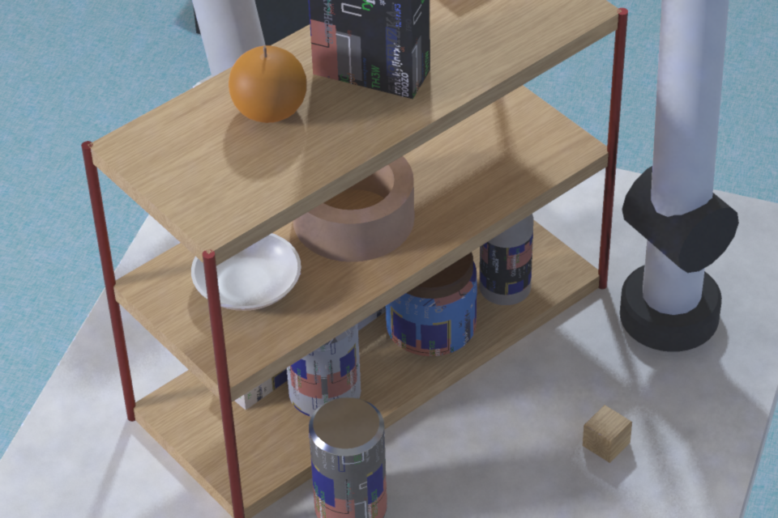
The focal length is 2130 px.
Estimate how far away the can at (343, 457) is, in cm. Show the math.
Actual span ≈ 6.5 cm
Edges: (311, 459), (385, 456)
Span in pixels = √((385 - 311)² + (459 - 456)²) = 74 px
Distance = focal length · actual span / span in pixels = 2130 · 6.5 / 74 = 187.1 cm
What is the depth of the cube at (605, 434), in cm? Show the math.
Actual span ≈ 4.3 cm
Edges: (595, 452), (619, 413)
Span in pixels = √((619 - 595)² + (452 - 413)²) = 46 px
Distance = focal length · actual span / span in pixels = 2130 · 4.3 / 46 = 199.1 cm
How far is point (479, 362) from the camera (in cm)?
205.2
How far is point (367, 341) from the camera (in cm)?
205.9
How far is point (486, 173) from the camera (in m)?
1.978
